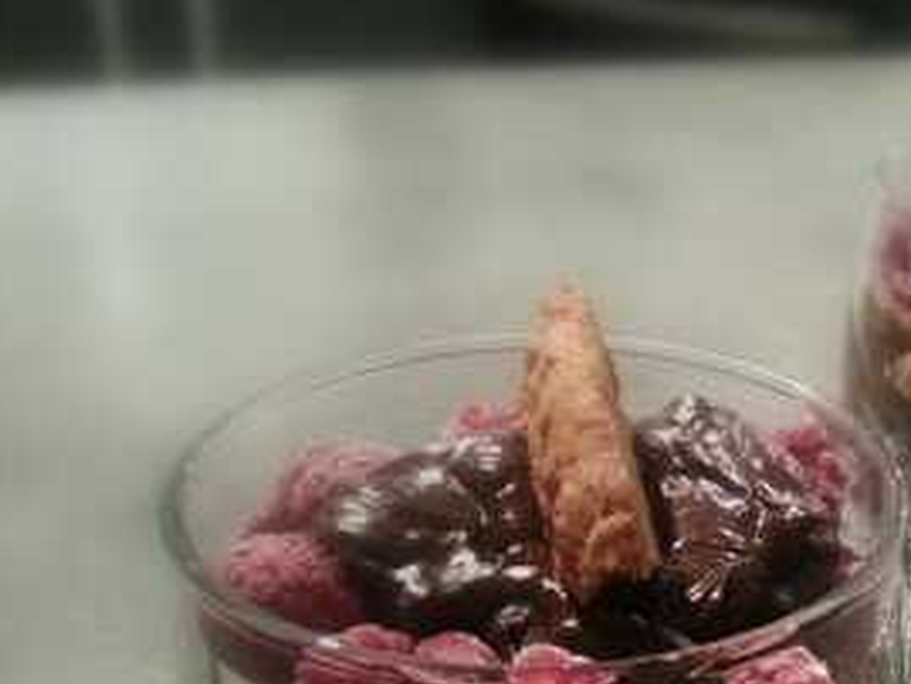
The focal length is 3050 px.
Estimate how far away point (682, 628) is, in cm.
33.2
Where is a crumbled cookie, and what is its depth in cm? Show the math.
Location: (584, 455)
Opposite edges: (557, 292), (607, 584)
Size in the image = √((607 − 557)² + (584 − 292)²) = 296 px
Real size ≈ 3.3 cm
Depth = focal length × real size / size in the image = 3050 × 3.3 / 296 = 34.0 cm
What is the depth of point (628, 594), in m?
0.331
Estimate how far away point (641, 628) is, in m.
0.330
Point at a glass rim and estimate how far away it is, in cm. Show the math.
Location: (485, 678)
Opposite edges: (160, 516), (905, 509)
Size in the image = √((905 − 160)² + (516 − 509)²) = 745 px
Real size ≈ 8.0 cm
Depth = focal length × real size / size in the image = 3050 × 8.0 / 745 = 32.8 cm
